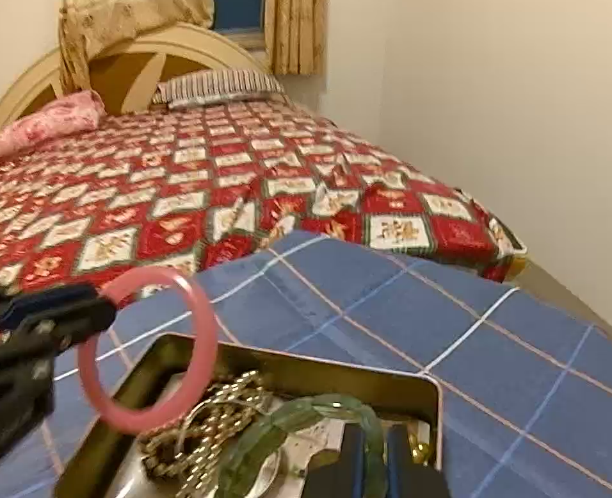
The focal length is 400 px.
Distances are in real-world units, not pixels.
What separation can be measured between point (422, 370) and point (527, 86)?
1496mm

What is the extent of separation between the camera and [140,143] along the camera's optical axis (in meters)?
1.151

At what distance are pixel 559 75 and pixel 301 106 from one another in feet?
5.067

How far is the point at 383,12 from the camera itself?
2.180 metres

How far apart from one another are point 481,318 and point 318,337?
15.3cm

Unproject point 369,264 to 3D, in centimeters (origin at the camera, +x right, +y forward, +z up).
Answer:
(6.4, 39.6, -1.5)

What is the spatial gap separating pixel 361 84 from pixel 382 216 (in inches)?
84.18

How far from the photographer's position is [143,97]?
1980 mm

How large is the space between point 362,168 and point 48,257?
57.2 centimetres

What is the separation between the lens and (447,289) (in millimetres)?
367

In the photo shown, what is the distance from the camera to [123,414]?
15.4cm

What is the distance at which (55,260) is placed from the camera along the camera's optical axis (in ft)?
1.526

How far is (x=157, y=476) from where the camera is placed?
19.9 centimetres

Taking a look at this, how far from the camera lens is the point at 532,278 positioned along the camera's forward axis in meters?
1.444

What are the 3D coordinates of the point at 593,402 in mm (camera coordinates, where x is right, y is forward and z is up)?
(231, 235, -114)

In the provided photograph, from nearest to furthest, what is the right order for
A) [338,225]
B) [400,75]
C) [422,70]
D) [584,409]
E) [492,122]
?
[584,409]
[338,225]
[492,122]
[422,70]
[400,75]

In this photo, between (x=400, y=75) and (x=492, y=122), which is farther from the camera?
(x=400, y=75)

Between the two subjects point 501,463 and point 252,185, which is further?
point 252,185

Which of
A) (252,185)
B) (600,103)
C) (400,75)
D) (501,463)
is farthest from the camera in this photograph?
(400,75)

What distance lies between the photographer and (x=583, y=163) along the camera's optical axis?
1.117 m

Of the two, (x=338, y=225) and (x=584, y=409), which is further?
(x=338, y=225)

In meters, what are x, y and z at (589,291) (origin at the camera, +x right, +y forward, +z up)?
(1.024, 1.157, -0.108)

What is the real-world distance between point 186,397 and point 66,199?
0.757m
